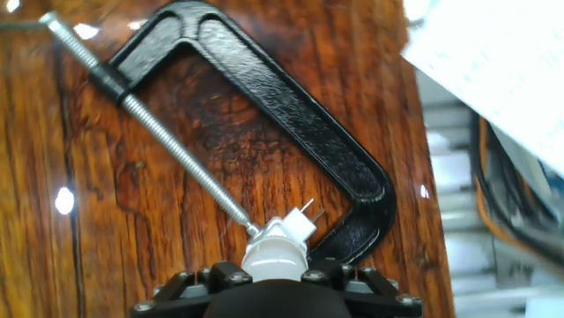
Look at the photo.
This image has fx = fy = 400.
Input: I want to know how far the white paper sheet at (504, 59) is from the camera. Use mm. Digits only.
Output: 303
